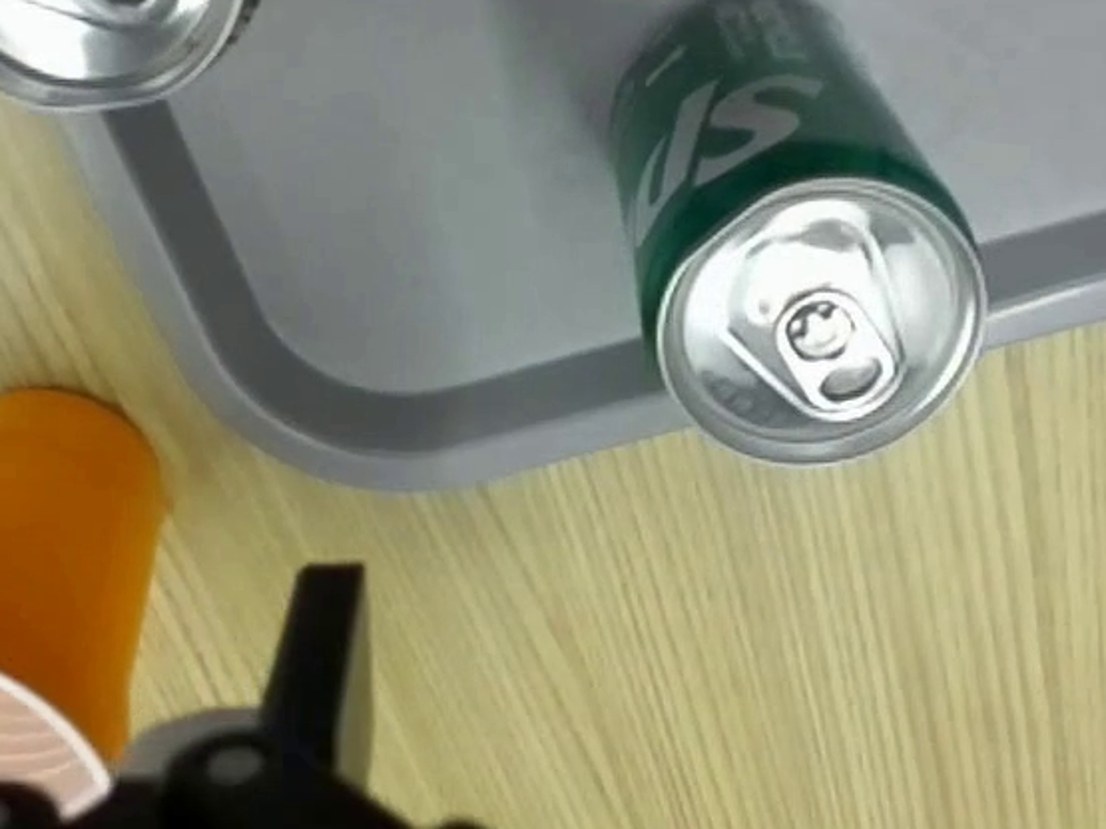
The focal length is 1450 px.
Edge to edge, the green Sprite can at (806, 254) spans 0.052m.
